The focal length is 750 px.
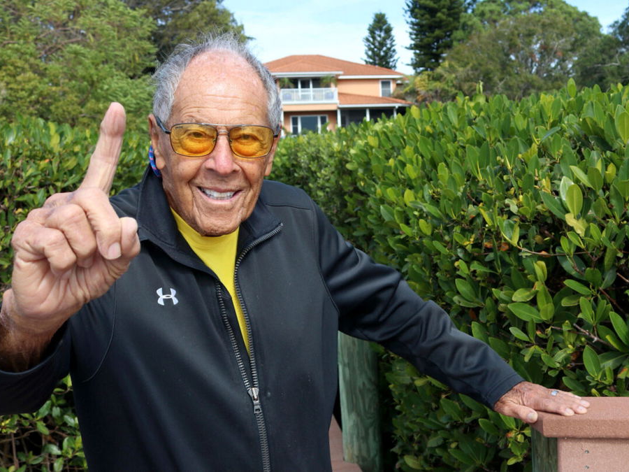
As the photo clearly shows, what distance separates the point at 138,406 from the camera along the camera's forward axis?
6.66 ft

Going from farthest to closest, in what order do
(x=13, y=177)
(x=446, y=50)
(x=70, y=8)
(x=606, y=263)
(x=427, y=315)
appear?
(x=446, y=50)
(x=70, y=8)
(x=13, y=177)
(x=427, y=315)
(x=606, y=263)

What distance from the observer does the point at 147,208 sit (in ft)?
7.14

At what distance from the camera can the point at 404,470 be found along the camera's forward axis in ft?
12.4

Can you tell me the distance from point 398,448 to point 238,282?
1862 mm

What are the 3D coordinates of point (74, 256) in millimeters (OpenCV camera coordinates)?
(-480, 41, 1515)

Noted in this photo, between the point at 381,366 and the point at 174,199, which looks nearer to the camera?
the point at 174,199

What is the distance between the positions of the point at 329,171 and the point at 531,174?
13.0 ft

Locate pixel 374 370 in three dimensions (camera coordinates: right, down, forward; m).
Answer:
(0.35, 0.78, 4.33)

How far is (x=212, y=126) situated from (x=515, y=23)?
52744 mm

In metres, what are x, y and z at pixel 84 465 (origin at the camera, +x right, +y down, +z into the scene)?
(-1.29, 1.29, 4.26)

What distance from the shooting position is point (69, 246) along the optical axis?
1.51m

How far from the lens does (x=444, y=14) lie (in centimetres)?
6259

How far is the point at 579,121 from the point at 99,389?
1.77 meters

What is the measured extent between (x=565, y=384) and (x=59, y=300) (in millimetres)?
1468

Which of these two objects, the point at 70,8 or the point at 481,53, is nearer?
the point at 70,8

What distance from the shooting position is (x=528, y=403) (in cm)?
208

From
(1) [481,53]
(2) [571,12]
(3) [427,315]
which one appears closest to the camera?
(3) [427,315]

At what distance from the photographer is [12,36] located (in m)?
26.4

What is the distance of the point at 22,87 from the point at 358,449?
66.3 feet

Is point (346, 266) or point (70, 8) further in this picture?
point (70, 8)

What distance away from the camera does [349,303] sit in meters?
2.44

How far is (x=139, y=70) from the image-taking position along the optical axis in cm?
3012
